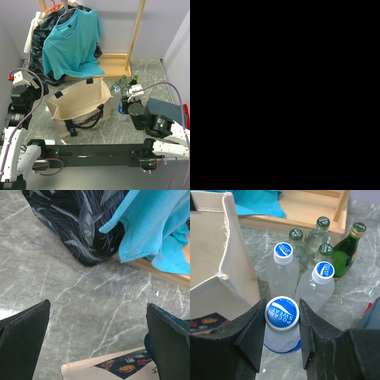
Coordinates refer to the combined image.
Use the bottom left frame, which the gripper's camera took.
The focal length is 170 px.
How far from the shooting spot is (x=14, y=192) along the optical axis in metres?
0.458

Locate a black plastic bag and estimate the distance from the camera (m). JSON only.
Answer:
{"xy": [83, 218], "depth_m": 0.294}

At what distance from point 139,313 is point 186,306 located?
0.598 ft

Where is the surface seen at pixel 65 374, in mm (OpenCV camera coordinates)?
(-58, 177, 340)

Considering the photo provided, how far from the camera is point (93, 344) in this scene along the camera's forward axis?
0.396 metres

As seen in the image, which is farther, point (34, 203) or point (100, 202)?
point (34, 203)

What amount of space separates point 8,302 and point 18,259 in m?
0.104

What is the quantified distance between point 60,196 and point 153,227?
153mm

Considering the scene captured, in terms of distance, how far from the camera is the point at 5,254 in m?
0.398

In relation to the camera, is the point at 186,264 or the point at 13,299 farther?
the point at 186,264

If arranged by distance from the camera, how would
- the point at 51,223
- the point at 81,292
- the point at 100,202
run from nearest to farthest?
the point at 100,202 < the point at 51,223 < the point at 81,292

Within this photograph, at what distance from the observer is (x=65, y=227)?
0.331 meters

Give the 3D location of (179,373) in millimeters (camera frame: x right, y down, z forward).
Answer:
(41, 43, 82)

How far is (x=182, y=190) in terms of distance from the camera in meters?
0.205

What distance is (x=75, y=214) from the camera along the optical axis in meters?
0.299

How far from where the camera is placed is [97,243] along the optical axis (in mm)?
318

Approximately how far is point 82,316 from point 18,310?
0.137m

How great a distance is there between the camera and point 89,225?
29.6cm
